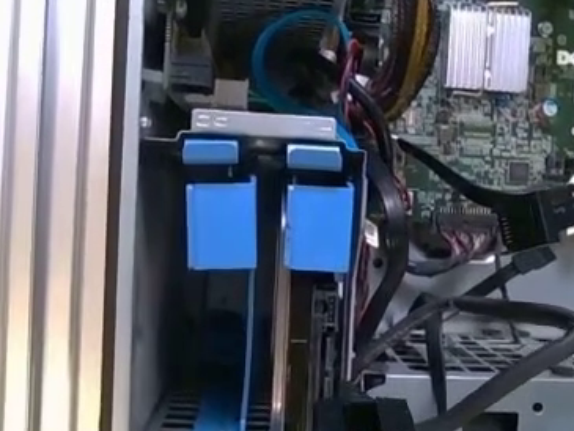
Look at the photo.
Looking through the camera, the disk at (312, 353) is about 19.7 centimetres away.
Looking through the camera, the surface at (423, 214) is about 33.0 centimetres away.
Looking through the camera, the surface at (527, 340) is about 31.3 centimetres away.
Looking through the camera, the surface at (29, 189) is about 33.9 centimetres away.
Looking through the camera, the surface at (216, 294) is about 33.5 centimetres away.
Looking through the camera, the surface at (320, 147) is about 19.2 centimetres away.
